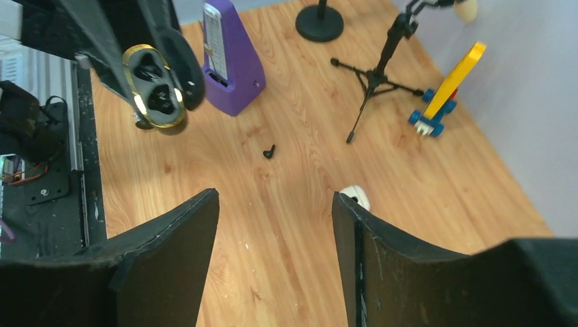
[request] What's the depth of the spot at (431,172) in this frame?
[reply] 0.531 m.
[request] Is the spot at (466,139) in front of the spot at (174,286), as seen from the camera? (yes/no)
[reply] No.
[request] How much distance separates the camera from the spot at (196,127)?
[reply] 0.558 m.
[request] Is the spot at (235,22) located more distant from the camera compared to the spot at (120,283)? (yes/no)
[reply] Yes.
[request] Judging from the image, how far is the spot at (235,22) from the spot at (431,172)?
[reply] 0.421 m.
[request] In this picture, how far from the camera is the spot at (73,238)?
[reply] 0.469 m.
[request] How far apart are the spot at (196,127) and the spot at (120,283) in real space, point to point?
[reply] 0.522 m.
